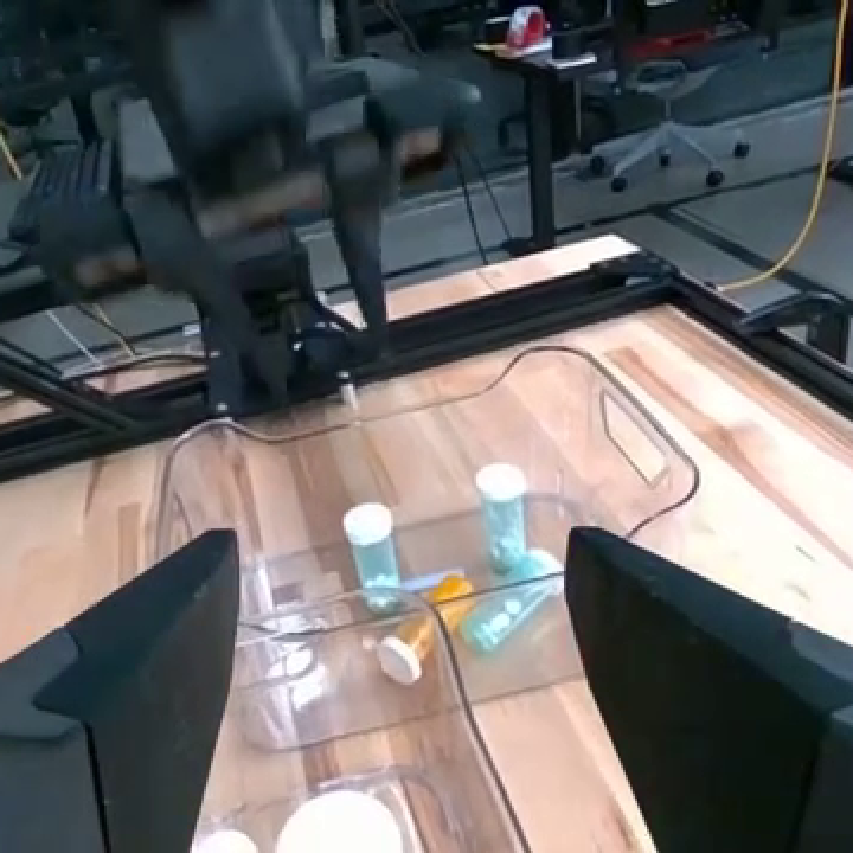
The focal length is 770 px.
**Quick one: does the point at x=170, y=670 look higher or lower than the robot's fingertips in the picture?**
lower

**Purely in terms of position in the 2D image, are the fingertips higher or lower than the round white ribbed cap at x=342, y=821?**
higher

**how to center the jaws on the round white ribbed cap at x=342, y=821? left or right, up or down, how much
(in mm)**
left: 10 millimeters; down: 176 millimeters

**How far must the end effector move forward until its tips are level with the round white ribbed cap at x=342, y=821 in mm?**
approximately 114 millimeters

